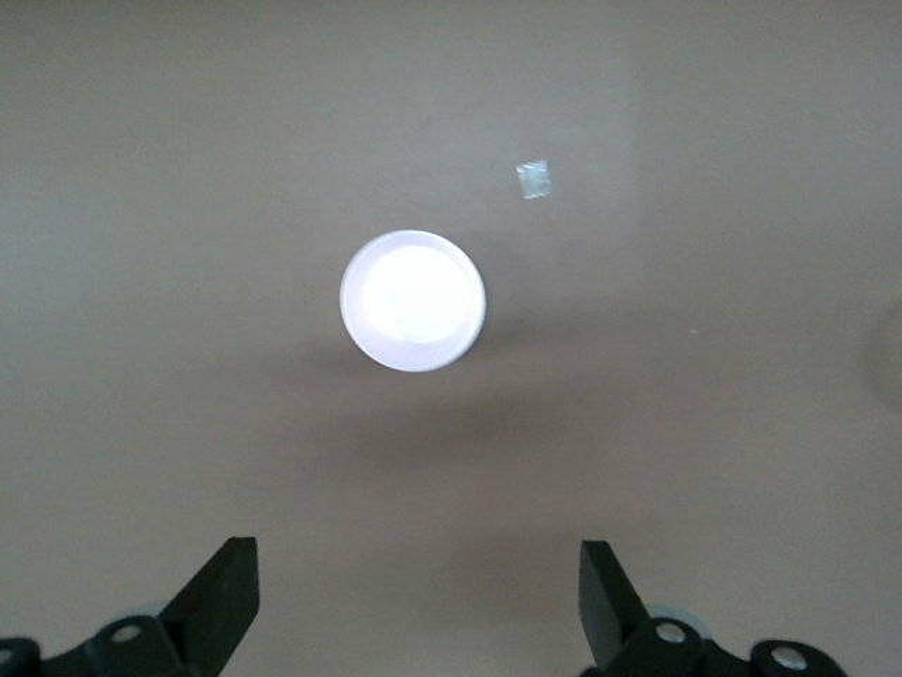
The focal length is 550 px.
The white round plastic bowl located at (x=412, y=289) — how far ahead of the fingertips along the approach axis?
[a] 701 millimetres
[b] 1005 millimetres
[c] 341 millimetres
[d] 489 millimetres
[c] 341 millimetres
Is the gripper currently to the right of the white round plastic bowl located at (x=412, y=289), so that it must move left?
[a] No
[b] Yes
[b] Yes
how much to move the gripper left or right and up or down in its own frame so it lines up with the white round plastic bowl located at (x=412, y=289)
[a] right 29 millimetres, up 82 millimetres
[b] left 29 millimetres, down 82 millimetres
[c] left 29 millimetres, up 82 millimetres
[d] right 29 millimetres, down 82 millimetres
[c] left 29 millimetres, up 82 millimetres
